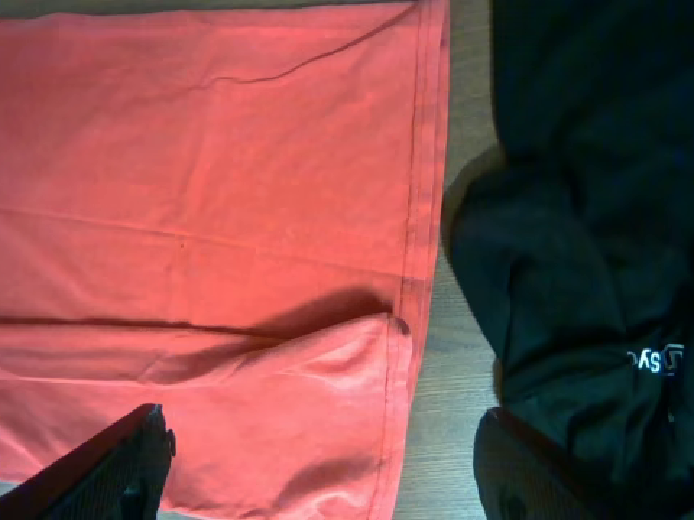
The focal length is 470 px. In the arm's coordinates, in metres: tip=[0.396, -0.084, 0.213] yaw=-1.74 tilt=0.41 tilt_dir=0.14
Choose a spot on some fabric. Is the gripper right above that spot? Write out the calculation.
Fabric: at (153, 178)
Going straight down, the gripper lands at: (365, 298)
Offset right in the picture ~ -0.149 m
Offset up in the picture ~ 0.081 m
Picture right, in the arm's axes = (cos(yaw), sin(yaw)) = (cos(-1.74), sin(-1.74)) = (-0.168, -0.986)
Picture up, in the arm's axes = (-sin(yaw), cos(yaw)) = (0.986, -0.168)
Move = offset right * picture right + offset up * picture up = -0.149 * (-0.168, -0.986) + 0.081 * (0.986, -0.168) = (0.105, 0.133) m
New position = tip + move = (0.396, -0.084) + (0.105, 0.133) = (0.501, 0.049) m
Distance to move = sqrt(0.105**2 + 0.133**2) = 0.169 m
Lined up (within 0.02 m)? 0.169 >= 0.02, so no
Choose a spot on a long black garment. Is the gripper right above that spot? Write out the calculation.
Long black garment: at (619, 237)
Going straight down, the gripper lands at: (365, 298)
Offset right in the picture ~ 0.148 m
Offset up in the picture ~ 0.043 m
Picture right, in the arm's axes = (cos(yaw), sin(yaw)) = (cos(-1.74), sin(-1.74)) = (-0.168, -0.986)
Picture up, in the arm's axes = (-sin(yaw), cos(yaw)) = (0.986, -0.168)
Move = offset right * picture right + offset up * picture up = 0.148 * (-0.168, -0.986) + 0.043 * (0.986, -0.168) = (0.018, -0.153) m
New position = tip + move = (0.396, -0.084) + (0.018, -0.153) = (0.414, -0.237) m
Distance to move = sqrt(0.018**2 + (-0.153)**2) = 0.154 m
Lined up (within 0.02 m)? 0.154 >= 0.02, so no
